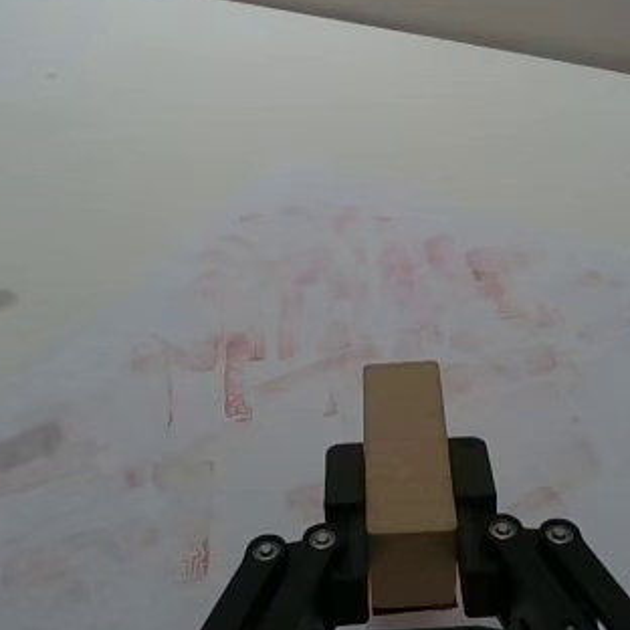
Between the stamp at (406, 423) and the white table at (47, 79), the more distant from the lens is the white table.
